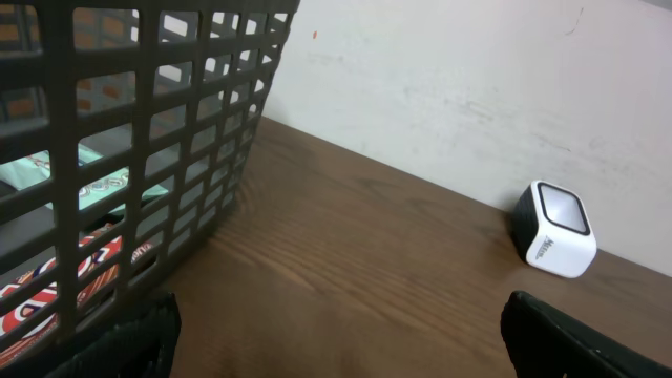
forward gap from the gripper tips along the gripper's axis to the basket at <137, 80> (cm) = 6.9
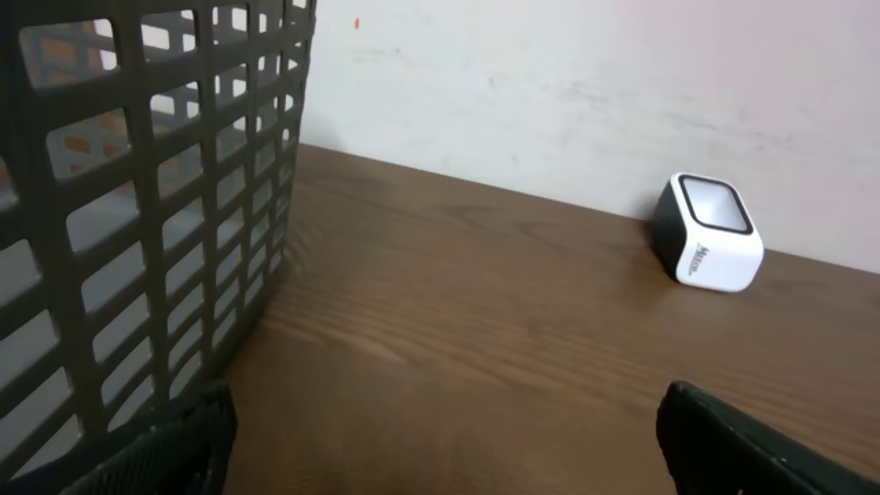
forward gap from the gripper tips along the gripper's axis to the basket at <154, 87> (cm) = 6.7
